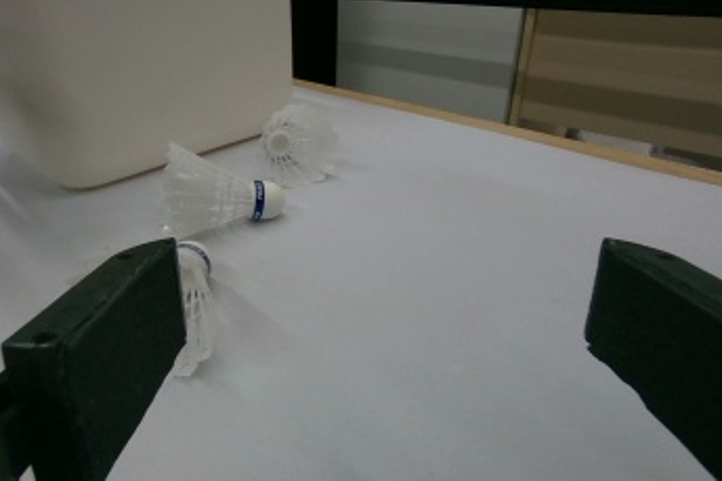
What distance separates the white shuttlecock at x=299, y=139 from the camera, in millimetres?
The depth is 348 mm.

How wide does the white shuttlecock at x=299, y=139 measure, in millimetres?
The white shuttlecock at x=299, y=139: about 58 mm.

